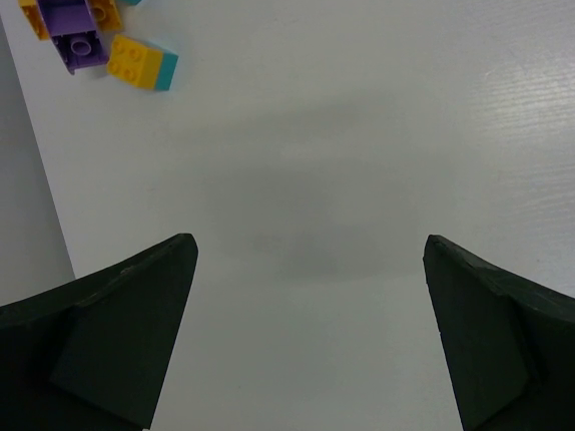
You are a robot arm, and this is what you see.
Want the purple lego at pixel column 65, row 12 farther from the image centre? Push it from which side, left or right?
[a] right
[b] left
a
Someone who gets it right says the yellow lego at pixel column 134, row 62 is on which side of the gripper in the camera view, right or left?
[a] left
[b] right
a
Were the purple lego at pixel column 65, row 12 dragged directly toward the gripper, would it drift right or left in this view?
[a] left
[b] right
b
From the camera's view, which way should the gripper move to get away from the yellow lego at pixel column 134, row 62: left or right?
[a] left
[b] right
b
